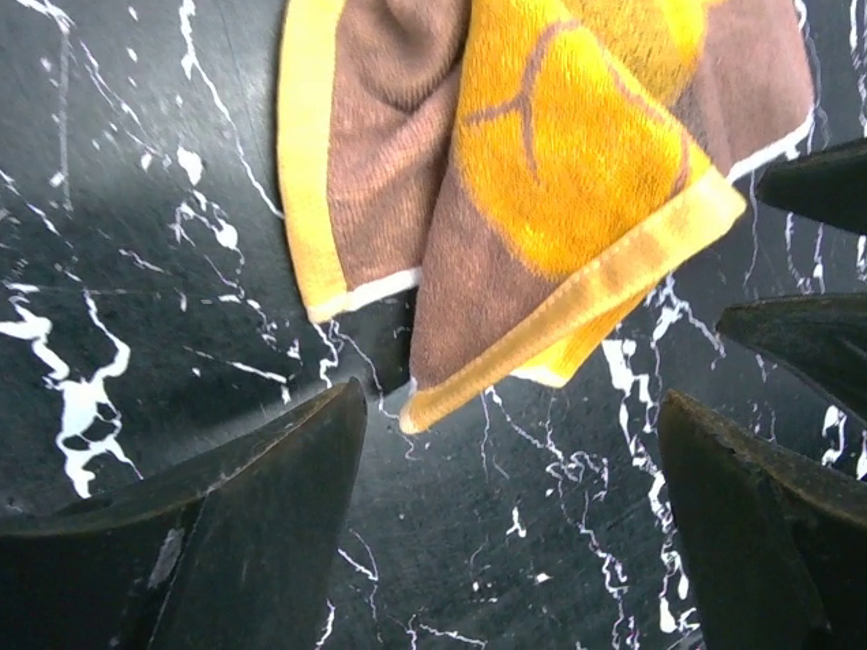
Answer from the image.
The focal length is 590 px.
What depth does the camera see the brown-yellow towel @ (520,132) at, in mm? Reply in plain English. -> Maybe 177 millimeters.
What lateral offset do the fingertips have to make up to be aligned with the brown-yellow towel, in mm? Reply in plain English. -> Probably 3 millimeters to the right.
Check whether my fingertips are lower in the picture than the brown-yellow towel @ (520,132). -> Yes.
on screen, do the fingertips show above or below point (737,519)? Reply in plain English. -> In the image, the fingertips are above point (737,519).
